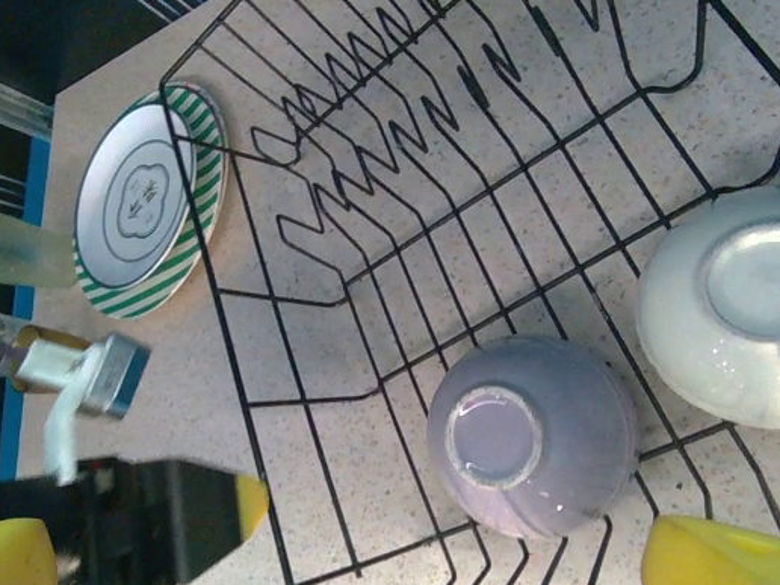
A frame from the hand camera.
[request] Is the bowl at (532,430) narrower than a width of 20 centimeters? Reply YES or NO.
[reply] YES.
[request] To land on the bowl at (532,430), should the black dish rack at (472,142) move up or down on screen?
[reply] Down.
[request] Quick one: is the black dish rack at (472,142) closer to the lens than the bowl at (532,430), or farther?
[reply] Farther.
